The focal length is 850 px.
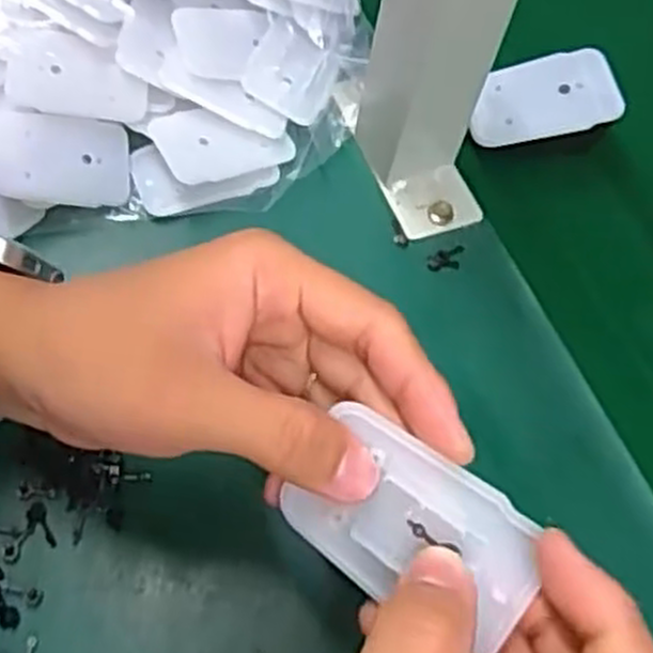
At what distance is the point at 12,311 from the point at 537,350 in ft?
0.733

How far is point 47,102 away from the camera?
0.382 meters

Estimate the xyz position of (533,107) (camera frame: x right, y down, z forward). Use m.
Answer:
(0.100, -0.108, 0.417)

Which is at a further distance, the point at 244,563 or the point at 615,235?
the point at 615,235

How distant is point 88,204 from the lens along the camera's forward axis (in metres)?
0.388

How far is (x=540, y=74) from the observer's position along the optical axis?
1.384 ft

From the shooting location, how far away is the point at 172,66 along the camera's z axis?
1.311 ft

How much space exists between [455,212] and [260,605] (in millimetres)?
194

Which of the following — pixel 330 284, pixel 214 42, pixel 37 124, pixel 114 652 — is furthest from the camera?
pixel 214 42

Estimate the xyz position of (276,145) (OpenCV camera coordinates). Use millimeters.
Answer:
(-25, -90, 411)

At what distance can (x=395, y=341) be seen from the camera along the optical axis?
0.837ft

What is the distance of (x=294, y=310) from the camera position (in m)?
0.260

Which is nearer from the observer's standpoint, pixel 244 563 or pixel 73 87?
pixel 244 563

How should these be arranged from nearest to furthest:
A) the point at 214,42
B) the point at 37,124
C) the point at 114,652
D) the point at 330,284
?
the point at 330,284, the point at 114,652, the point at 37,124, the point at 214,42

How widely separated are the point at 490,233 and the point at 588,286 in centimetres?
4.9

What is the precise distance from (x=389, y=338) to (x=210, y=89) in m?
0.204

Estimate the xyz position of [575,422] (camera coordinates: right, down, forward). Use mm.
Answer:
(98, 35, 372)

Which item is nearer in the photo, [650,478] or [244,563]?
[244,563]

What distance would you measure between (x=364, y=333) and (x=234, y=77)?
20.8 cm

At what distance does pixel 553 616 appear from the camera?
24.4cm

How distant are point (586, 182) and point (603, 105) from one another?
0.044 meters

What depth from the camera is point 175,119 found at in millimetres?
401

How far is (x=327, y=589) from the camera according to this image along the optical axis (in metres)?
0.336
